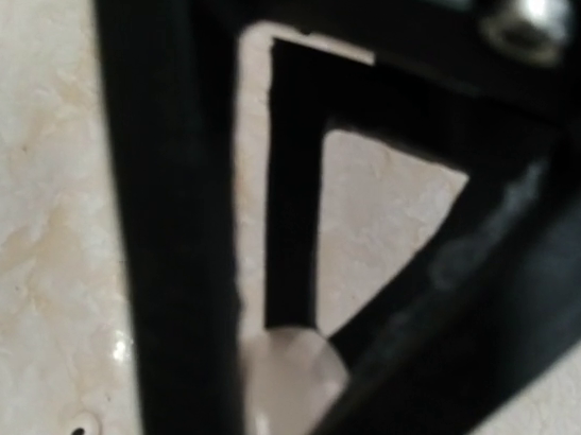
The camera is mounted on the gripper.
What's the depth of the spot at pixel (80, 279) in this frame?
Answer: 10.2 in.
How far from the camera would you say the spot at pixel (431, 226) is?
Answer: 16.0 in.
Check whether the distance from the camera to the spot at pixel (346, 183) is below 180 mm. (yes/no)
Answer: No.
